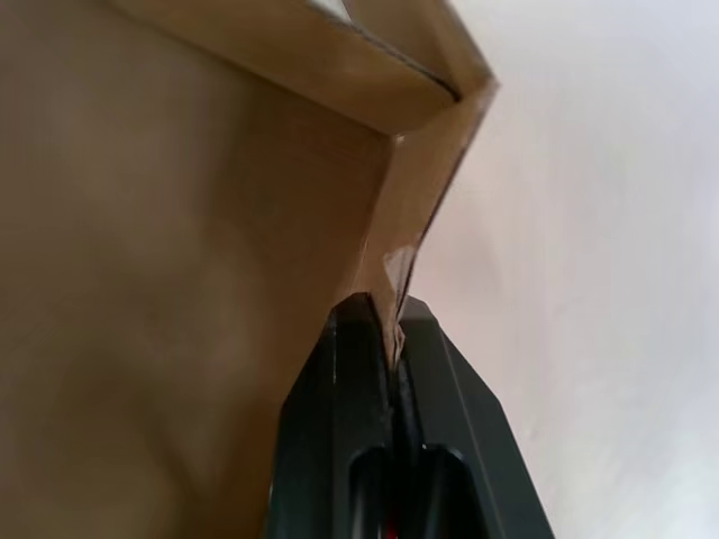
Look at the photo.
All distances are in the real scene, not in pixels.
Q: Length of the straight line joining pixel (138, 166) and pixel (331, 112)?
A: 0.045 m
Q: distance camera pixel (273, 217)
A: 0.104 m
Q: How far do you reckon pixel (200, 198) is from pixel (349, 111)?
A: 0.039 m
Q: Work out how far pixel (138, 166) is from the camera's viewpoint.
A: 0.098 m
